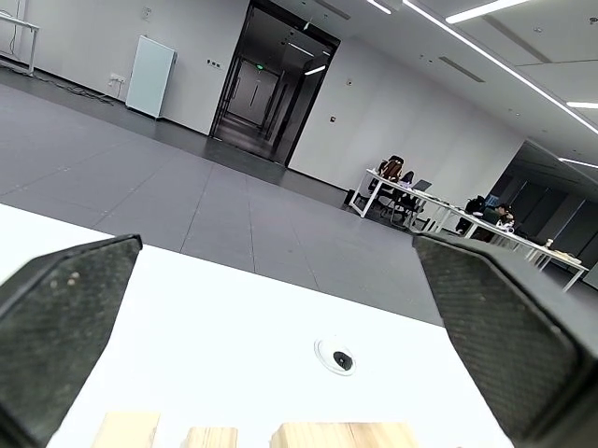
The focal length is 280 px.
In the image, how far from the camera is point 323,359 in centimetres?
36.3

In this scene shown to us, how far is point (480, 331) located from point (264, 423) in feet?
0.829

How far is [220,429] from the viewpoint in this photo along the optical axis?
224mm

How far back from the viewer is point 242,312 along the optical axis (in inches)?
14.89

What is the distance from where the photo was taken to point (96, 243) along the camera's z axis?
0.074m

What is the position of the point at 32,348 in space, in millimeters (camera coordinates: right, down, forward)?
(-48, 21, 51)

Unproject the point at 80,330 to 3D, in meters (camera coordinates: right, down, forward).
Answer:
(-0.051, 0.023, 0.068)

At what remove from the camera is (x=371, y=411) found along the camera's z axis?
0.321m

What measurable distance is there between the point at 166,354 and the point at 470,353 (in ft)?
0.939

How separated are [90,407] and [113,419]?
0.072ft

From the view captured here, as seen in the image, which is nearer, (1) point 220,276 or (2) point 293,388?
(2) point 293,388

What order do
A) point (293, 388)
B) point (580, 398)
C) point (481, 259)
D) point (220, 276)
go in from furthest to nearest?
point (220, 276), point (293, 388), point (481, 259), point (580, 398)

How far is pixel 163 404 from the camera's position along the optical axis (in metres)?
0.236

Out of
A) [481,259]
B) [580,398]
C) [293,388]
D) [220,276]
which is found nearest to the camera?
[580,398]

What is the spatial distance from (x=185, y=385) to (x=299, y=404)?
0.115 meters

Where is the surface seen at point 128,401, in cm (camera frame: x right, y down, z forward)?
(-13.4, 13.3, 22.6)

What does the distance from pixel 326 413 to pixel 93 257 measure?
29.7cm

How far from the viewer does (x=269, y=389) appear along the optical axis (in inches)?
11.48

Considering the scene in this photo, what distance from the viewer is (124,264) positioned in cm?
8.6

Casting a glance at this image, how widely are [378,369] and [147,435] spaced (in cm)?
29.3

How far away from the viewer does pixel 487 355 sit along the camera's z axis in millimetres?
63

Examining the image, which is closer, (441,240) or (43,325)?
(43,325)

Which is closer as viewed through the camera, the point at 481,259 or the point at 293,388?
the point at 481,259
